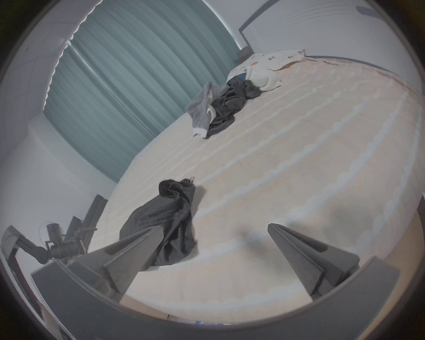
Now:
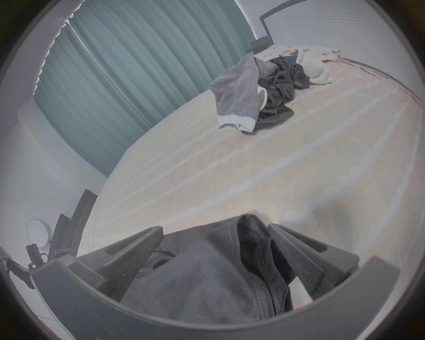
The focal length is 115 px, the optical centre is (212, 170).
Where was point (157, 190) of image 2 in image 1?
[155, 178]
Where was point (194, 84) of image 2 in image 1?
[189, 95]
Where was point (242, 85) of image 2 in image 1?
[202, 107]
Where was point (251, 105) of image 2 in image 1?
[204, 121]
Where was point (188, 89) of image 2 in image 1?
[183, 101]
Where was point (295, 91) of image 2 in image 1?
[247, 101]
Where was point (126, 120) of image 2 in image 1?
[131, 131]
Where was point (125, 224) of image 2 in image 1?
[133, 204]
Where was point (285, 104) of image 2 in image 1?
[233, 114]
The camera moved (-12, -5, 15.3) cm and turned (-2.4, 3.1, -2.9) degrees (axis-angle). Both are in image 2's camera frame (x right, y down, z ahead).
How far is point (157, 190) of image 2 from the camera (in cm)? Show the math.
Same point in image 1: (155, 178)
Lens distortion: small
With the camera's turn undone = (155, 178) rotated by (2.4, -3.1, 2.9) degrees = (147, 170)
Shift in y = 170 - 190 = -20 px
Pixels from centre = 170 - 170 = 0 px
Depth = (focal length × move down - pixels from centre × move ahead) / shift = (115 × (-5) - 0 × 15.3) / (-20) = (-575 - 0) / (-20) = -575 / (-20) = 28.8 cm
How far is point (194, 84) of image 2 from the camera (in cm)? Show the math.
Same point in image 1: (189, 95)
Lens distortion: too large to triangulate
Depth ≈ 115.6 cm
